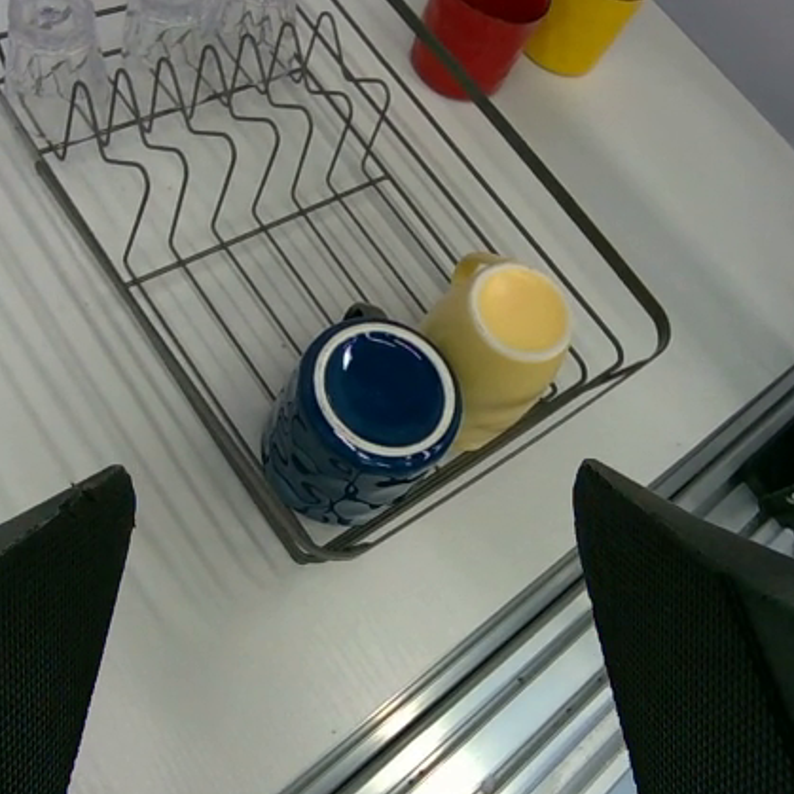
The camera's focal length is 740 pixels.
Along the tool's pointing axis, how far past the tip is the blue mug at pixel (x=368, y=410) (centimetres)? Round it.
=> The blue mug at pixel (x=368, y=410): 13 cm.
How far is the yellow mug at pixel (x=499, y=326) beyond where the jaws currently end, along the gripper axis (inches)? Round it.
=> That'd be 7 in.
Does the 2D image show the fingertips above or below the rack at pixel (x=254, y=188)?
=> The fingertips appear below the rack at pixel (x=254, y=188) in the 2D image.
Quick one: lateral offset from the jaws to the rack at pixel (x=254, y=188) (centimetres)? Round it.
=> 7 cm left.
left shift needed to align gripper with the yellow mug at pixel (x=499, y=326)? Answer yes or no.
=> No
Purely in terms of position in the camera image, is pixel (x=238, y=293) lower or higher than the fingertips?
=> In the camera image, pixel (x=238, y=293) appears higher than the fingertips.
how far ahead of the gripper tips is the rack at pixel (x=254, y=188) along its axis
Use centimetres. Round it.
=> Around 35 cm forward.
